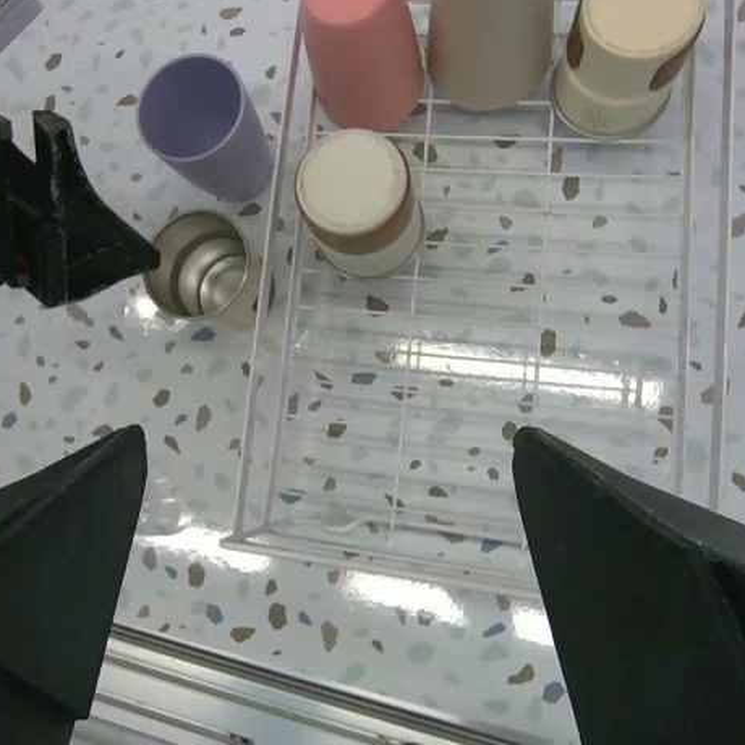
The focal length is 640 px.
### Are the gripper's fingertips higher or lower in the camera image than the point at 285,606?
Higher.

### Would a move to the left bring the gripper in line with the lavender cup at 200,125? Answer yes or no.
Yes.

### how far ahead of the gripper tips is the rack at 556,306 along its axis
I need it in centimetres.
24.6 centimetres.

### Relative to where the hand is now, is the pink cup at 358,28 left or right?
Right.

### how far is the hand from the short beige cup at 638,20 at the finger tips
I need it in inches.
13.1 inches.

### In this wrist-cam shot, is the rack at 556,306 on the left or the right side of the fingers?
Right.

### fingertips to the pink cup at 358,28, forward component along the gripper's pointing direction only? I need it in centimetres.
29.6 centimetres.

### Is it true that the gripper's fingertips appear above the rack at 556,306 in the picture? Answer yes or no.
No.

